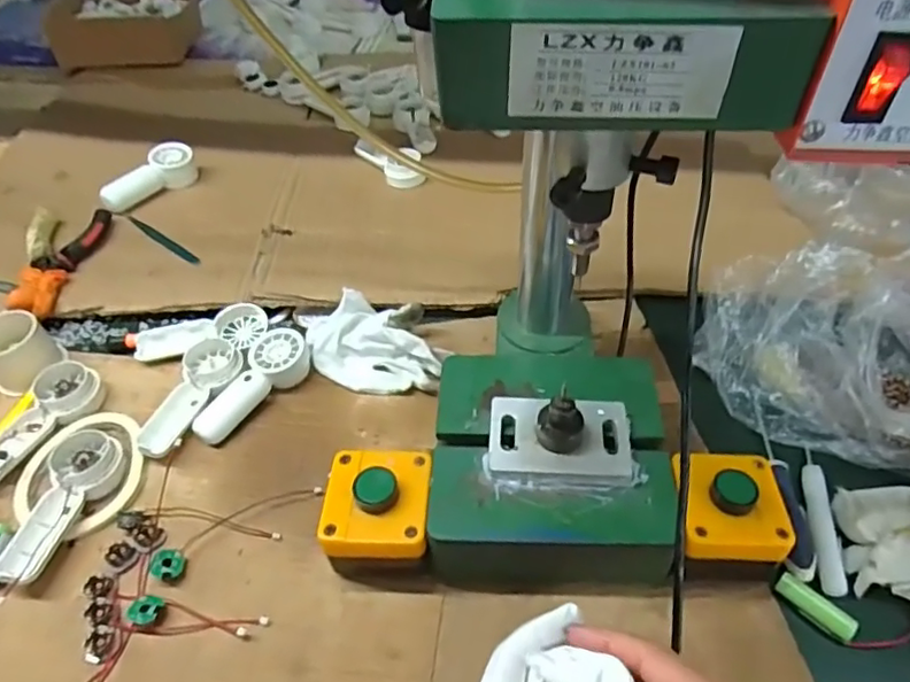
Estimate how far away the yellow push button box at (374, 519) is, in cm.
43.8
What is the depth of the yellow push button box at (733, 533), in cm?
44.1
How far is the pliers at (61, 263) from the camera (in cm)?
62.8
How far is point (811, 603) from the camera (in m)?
0.416
